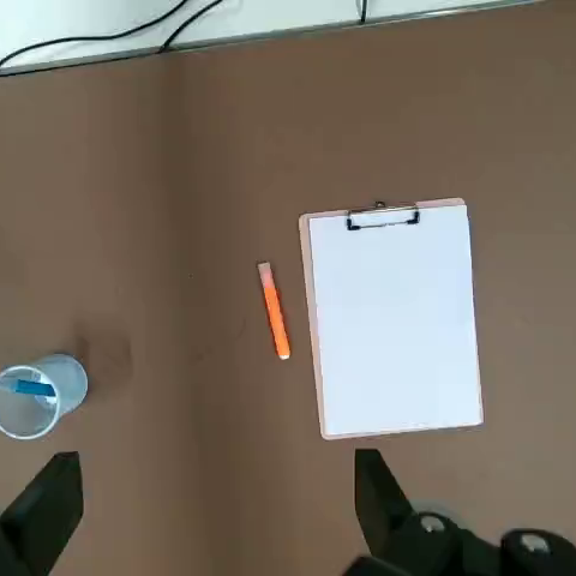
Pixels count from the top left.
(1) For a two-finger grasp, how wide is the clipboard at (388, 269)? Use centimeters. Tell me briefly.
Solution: The true width of the clipboard at (388, 269) is 22.2 centimeters.
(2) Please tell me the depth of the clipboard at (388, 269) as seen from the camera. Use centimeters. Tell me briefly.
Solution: The range from the camera to the clipboard at (388, 269) is 62.6 centimeters.
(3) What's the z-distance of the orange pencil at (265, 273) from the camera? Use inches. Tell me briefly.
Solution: The orange pencil at (265, 273) has a depth from the camera of 24.8 inches.
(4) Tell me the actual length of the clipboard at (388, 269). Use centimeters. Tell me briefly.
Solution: At full length, the clipboard at (388, 269) measures close to 31.4 centimeters.
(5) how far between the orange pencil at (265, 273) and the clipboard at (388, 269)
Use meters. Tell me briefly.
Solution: As the crow flies, the orange pencil at (265, 273) to the clipboard at (388, 269) is 0.165 meters.
